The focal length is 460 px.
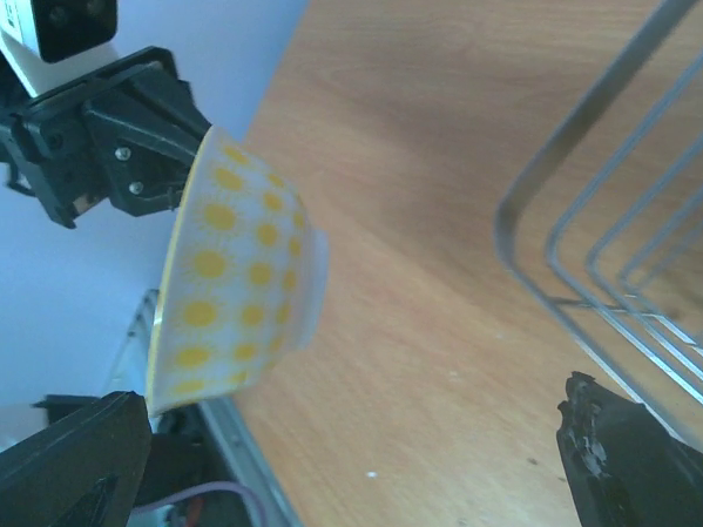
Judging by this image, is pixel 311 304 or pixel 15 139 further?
pixel 15 139

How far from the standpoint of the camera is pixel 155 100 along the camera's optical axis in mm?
228

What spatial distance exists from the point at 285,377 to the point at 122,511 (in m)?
0.33

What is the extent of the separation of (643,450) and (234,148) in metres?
0.15

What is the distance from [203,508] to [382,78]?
16.78 inches

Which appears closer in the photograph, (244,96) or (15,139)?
(15,139)

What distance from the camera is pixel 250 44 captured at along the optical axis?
0.61 m

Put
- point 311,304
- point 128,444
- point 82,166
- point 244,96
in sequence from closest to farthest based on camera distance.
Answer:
point 128,444 < point 311,304 < point 82,166 < point 244,96

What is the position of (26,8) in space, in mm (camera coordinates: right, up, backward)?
(-130, 102, -180)

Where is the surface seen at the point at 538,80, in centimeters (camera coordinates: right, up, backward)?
(12.3, 12.1, -30.1)

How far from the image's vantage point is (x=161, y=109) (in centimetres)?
22.8

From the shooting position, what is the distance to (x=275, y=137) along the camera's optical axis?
0.54 meters

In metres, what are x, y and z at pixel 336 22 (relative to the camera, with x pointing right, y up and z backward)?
(-0.017, 0.271, -0.513)

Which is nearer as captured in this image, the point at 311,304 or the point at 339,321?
the point at 311,304

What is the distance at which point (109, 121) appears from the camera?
0.21m

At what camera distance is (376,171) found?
1.294 feet

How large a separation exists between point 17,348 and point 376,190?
559 mm

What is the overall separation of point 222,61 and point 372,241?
38.9cm

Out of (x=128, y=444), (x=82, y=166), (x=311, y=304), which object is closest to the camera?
(x=128, y=444)

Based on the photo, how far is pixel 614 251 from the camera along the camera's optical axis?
239 millimetres

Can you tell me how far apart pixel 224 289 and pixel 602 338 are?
190 mm

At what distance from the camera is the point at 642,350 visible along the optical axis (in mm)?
214

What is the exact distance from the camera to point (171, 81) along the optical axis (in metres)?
0.24
